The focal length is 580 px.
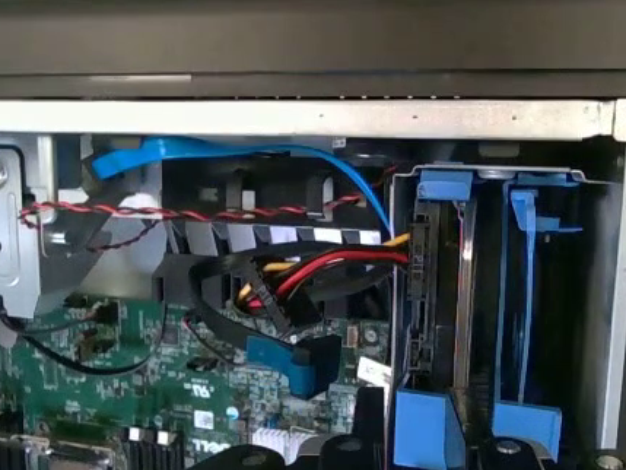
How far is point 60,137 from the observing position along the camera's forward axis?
221 mm

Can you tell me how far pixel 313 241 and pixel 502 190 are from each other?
0.076 metres

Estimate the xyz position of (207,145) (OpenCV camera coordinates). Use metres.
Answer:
(-0.036, -0.031, 0.203)

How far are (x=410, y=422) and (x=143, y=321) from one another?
243 mm

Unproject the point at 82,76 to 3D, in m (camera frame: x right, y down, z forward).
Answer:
(-0.076, -0.053, 0.201)

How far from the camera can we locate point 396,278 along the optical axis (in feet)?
0.652

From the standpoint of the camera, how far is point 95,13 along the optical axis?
0.197 meters

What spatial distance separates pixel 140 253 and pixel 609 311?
30.6 centimetres

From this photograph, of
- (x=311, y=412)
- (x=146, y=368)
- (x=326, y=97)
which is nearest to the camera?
(x=326, y=97)

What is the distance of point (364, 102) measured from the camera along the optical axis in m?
0.171

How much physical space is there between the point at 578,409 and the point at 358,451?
12.0 centimetres

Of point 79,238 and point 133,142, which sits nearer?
point 133,142

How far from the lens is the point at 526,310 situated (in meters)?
0.203

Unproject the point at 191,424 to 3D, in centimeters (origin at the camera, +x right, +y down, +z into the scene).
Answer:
(-7.9, 12.5, 38.4)

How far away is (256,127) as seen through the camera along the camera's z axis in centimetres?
18.3

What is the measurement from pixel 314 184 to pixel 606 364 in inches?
5.22

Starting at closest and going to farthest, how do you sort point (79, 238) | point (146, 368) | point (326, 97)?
point (326, 97), point (79, 238), point (146, 368)

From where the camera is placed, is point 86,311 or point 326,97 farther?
point 86,311

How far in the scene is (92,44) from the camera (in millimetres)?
197

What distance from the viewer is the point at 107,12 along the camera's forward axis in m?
0.195

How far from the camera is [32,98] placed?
210 millimetres

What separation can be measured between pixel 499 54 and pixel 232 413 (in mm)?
284

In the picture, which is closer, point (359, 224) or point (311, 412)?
point (359, 224)
